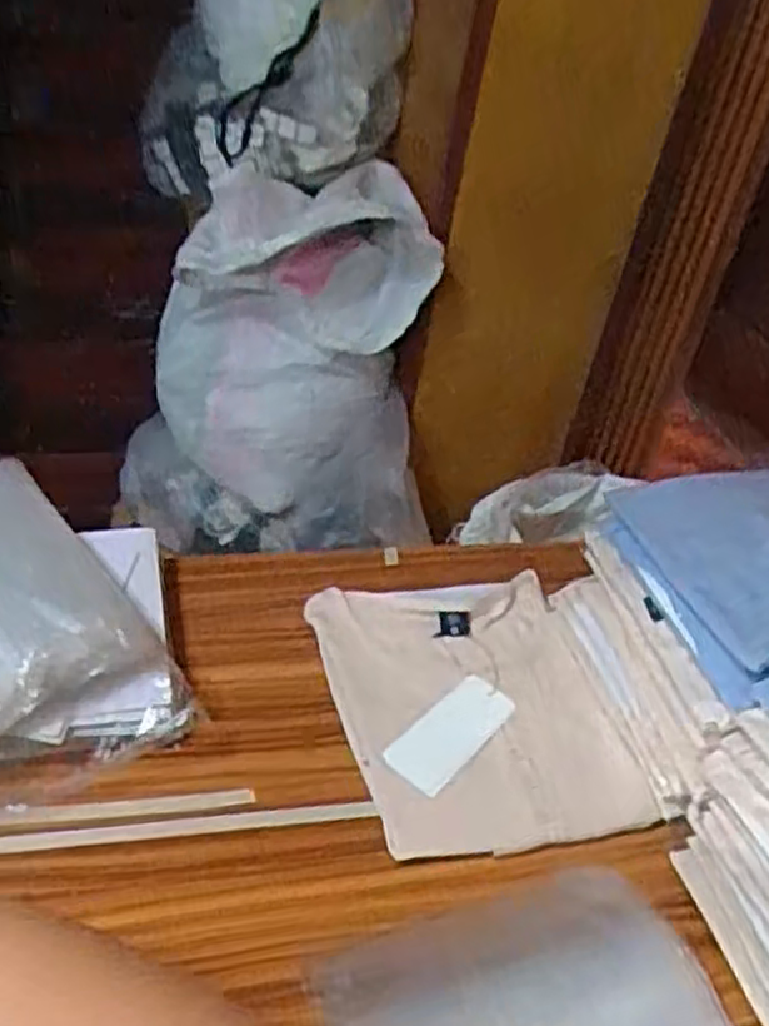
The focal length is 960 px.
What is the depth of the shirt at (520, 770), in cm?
77.8
